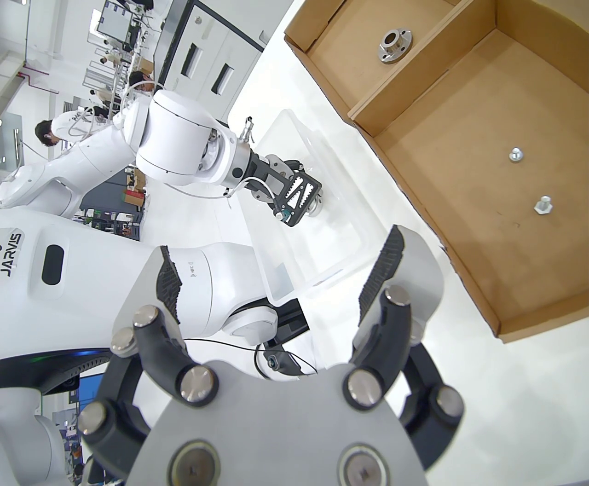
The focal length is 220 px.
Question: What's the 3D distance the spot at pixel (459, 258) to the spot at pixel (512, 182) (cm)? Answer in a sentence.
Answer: The actual distance between the spot at pixel (459, 258) and the spot at pixel (512, 182) is close to 10.4 centimetres.

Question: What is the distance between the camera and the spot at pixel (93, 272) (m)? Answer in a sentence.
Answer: Relative to the camera, the spot at pixel (93, 272) sits at a depth of 0.354 metres.

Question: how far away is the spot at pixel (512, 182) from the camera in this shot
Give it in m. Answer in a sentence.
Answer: The estimated depth of the spot at pixel (512, 182) from the camera is 0.228 metres.

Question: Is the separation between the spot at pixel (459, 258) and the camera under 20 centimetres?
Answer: no

